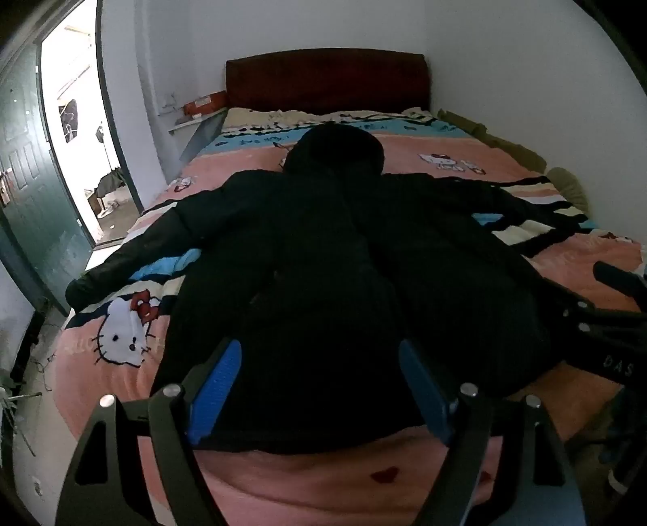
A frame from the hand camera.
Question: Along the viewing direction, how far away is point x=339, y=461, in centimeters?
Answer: Approximately 18.3 cm.

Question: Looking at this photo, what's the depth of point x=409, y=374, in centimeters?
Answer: Approximately 9.6 cm.

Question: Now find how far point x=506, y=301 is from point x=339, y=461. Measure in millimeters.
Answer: Approximately 253 mm.

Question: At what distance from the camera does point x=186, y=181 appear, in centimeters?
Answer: Approximately 73.6 cm.

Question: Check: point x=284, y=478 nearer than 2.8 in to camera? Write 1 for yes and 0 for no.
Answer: 0

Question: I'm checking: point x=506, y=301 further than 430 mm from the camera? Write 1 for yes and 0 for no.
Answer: 0

